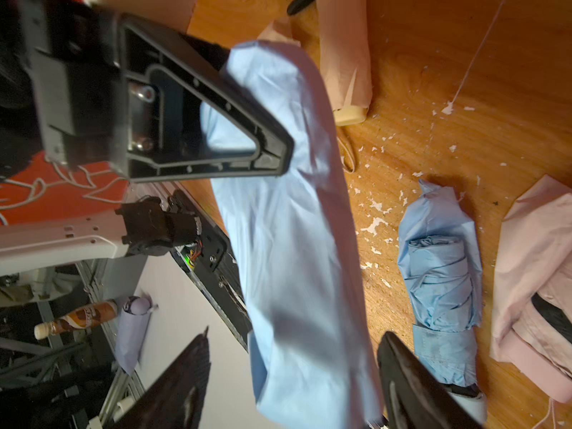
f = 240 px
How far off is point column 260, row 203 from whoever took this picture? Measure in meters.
Approximately 0.11 meters.
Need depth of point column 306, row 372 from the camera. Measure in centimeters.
Approximately 10 centimeters.
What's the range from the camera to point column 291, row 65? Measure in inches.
4 inches.
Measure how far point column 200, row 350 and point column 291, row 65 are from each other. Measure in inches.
I get 4 inches.
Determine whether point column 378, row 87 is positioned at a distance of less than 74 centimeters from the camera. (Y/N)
Y
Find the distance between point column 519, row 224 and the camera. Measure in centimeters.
22 centimeters or so.
